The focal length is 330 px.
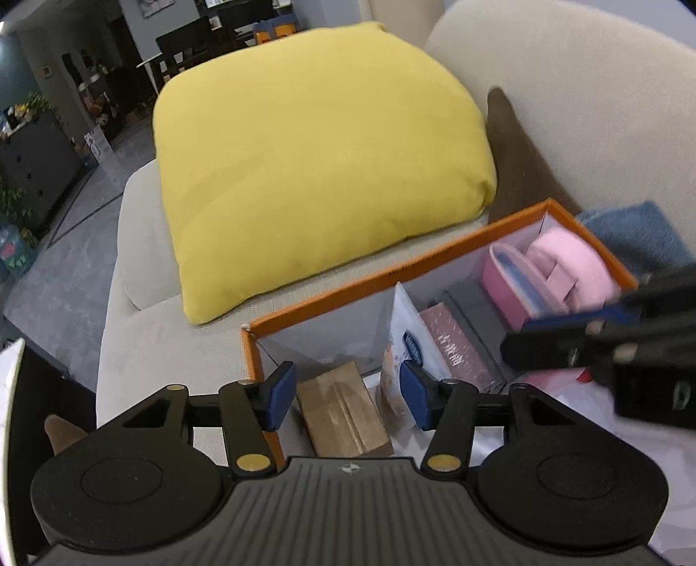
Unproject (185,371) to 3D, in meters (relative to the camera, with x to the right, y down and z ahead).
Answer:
(-0.176, 0.084, 0.306)

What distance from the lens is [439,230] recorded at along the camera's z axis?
1.167ft

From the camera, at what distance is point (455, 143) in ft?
1.04

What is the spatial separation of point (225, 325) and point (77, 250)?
1.85 metres

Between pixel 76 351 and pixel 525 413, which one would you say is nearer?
pixel 525 413

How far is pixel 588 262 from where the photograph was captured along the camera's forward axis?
0.454 ft

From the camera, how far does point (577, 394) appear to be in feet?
0.66

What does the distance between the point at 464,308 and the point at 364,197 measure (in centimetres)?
16.4

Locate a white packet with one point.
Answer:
[408,344]

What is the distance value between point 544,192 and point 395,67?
22.6 cm

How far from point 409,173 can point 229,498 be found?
309 millimetres

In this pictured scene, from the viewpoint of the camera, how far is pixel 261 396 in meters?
0.10

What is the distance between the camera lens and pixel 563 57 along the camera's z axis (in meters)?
0.24

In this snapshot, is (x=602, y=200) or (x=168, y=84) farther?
(x=168, y=84)

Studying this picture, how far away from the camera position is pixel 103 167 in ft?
7.61

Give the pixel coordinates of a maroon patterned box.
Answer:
(456, 353)

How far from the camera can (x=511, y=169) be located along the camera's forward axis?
31.5 cm

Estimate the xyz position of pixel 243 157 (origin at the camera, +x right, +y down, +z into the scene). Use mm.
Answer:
(-109, -136, 296)

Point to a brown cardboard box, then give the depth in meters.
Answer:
(344,409), 0.174 meters

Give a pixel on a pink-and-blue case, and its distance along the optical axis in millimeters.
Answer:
(508, 279), 166 millimeters

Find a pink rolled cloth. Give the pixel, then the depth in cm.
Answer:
(569, 266), 14.2 cm

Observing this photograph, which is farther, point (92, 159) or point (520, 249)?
point (92, 159)

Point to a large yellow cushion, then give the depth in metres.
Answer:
(318, 161), 0.296 metres
